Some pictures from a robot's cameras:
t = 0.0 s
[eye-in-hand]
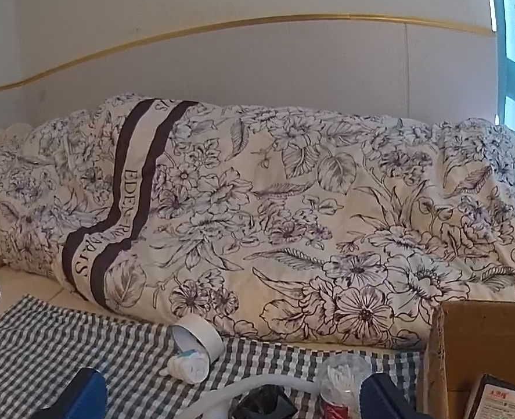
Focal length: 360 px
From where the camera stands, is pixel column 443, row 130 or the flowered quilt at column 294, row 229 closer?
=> The flowered quilt at column 294, row 229.
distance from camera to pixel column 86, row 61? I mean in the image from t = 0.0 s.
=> 1361 millimeters.
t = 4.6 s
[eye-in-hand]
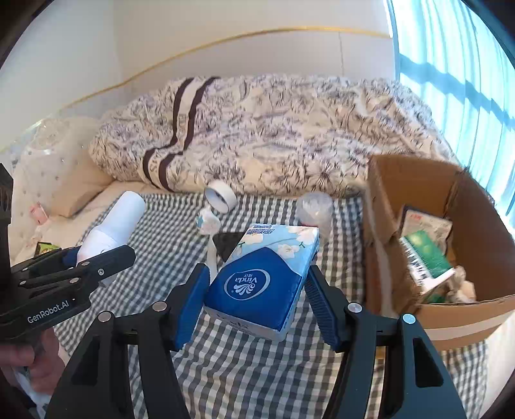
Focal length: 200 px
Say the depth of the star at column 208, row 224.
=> 407 millimeters.
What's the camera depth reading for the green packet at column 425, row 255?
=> 190 millimeters.
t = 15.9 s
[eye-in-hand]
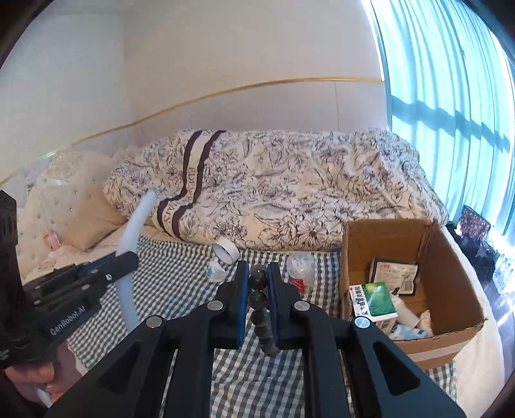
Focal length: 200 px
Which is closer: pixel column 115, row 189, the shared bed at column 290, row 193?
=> The shared bed at column 290, row 193.
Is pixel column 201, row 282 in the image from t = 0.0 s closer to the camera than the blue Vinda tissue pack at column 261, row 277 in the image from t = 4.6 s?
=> No.
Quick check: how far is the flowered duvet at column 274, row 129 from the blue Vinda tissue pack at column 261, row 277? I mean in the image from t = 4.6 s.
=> 559 millimeters.
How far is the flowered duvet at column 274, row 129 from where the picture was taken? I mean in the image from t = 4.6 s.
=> 570 millimeters.
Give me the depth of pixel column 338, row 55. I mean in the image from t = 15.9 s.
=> 834 millimeters.
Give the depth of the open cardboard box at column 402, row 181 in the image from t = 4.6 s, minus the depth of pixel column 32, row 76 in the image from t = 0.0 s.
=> -1187 millimeters.
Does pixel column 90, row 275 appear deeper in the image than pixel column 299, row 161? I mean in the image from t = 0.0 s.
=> No.
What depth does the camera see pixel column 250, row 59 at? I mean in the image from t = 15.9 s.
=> 1001 millimeters.
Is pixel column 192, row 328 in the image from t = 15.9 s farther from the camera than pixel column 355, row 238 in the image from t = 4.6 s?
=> No.
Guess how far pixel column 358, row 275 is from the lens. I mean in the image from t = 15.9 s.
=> 421 millimeters.
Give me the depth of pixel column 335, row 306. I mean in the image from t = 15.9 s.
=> 364 millimeters.
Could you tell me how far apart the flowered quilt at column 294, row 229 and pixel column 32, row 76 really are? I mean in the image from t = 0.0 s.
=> 1614 millimeters.
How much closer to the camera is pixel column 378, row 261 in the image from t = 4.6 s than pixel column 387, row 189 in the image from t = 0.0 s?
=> 457 millimeters.
